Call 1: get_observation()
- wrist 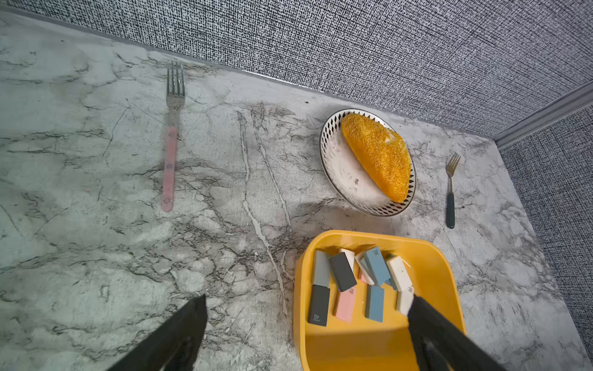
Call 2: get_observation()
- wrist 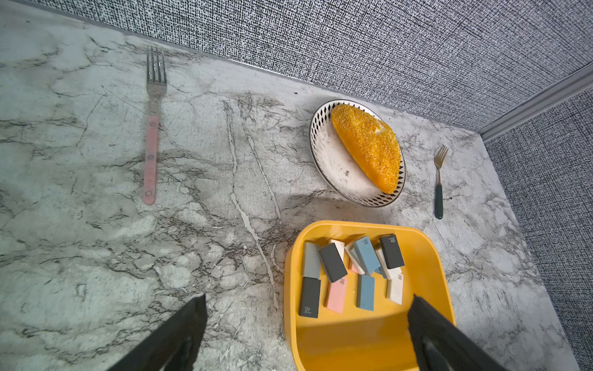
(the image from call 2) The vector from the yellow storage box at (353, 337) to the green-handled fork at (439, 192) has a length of 35 cm.
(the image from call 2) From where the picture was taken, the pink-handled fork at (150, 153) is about 26 cm away.
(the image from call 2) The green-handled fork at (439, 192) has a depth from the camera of 46 cm.
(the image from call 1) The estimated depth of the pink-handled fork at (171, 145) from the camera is 28 cm.
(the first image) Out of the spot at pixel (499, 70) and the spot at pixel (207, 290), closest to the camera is the spot at pixel (207, 290).
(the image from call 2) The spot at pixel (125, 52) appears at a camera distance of 29 cm.
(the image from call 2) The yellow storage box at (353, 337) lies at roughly 28 cm from the camera.
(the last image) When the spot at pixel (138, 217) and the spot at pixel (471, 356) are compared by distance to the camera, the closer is the spot at pixel (471, 356).
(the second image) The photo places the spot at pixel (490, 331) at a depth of 39 cm.
